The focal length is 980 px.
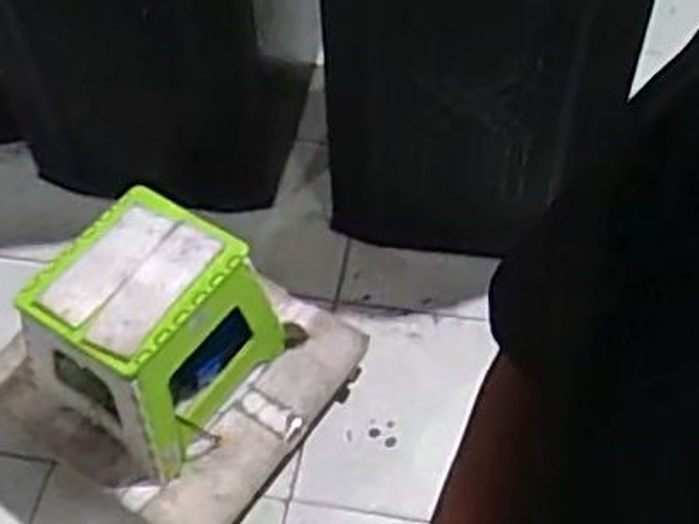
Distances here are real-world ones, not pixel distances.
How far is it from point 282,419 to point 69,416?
33.0cm

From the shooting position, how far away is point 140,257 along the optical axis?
1.400 m

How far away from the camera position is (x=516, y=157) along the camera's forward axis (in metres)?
1.586

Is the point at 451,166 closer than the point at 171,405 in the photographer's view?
No

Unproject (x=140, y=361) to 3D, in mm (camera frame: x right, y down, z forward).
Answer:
(-279, 133, 1312)

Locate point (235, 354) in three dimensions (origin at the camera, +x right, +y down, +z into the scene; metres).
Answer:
(-0.175, 0.141, 1.504)

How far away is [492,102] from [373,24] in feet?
0.755

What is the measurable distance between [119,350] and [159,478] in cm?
25.8

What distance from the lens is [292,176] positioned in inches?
79.14

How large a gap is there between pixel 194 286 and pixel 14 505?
0.504 metres

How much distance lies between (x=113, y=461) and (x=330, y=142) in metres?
0.810

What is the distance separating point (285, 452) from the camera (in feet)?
4.984

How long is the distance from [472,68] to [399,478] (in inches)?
25.82

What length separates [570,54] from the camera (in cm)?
145.9

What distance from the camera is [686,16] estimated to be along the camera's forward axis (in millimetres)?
2422

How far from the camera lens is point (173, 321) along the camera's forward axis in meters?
1.332

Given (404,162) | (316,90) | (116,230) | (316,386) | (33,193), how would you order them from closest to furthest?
(116,230) → (316,386) → (404,162) → (33,193) → (316,90)

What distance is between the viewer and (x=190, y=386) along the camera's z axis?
4.851 feet

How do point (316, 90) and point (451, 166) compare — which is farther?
point (316, 90)

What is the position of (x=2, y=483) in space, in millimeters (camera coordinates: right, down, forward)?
(-549, 351, 1553)

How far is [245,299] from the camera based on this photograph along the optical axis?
1.482 meters

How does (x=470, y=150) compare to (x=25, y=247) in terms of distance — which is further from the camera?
(x=25, y=247)

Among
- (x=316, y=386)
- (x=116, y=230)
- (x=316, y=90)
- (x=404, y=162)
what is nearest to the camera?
(x=116, y=230)
